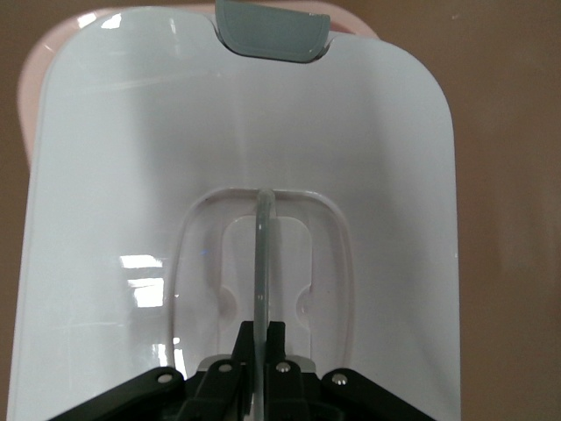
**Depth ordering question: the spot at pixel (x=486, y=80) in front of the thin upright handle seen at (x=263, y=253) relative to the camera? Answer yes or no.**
No.

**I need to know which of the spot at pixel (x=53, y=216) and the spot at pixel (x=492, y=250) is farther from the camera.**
The spot at pixel (x=492, y=250).

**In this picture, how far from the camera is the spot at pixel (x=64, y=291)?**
167 mm.

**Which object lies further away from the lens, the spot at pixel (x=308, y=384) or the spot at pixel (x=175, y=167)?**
The spot at pixel (x=175, y=167).

